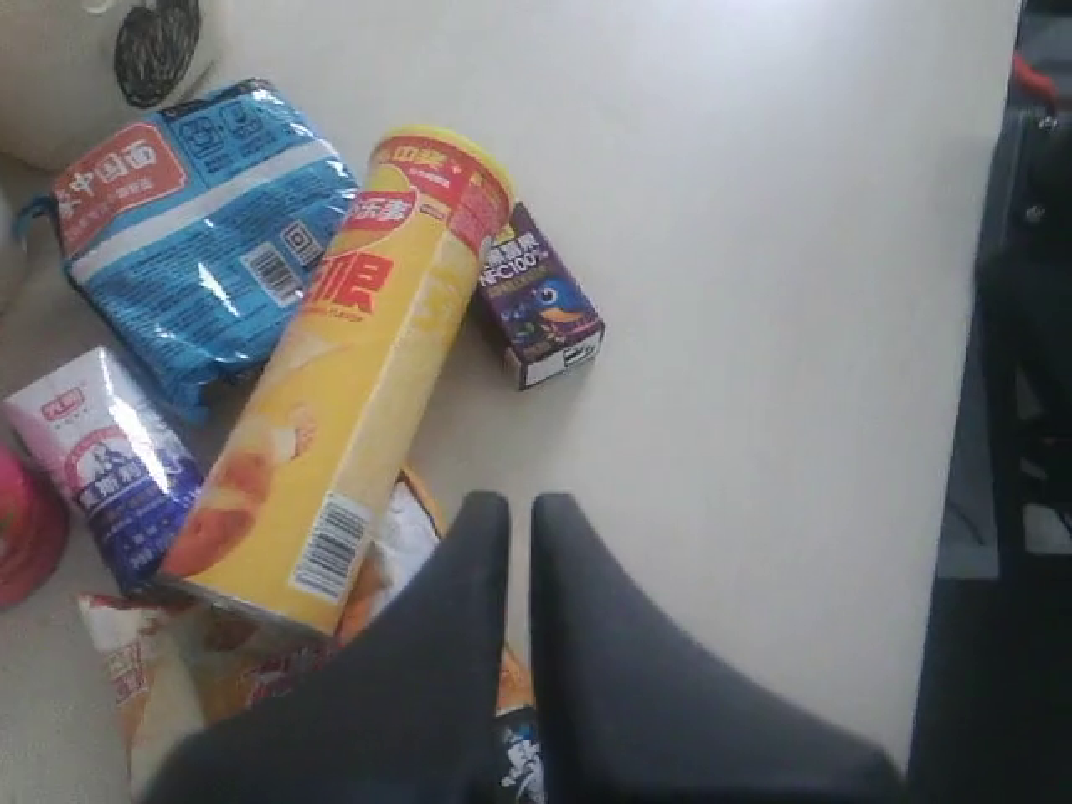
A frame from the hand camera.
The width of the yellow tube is 0.062 meters.
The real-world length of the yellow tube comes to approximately 0.208 meters.
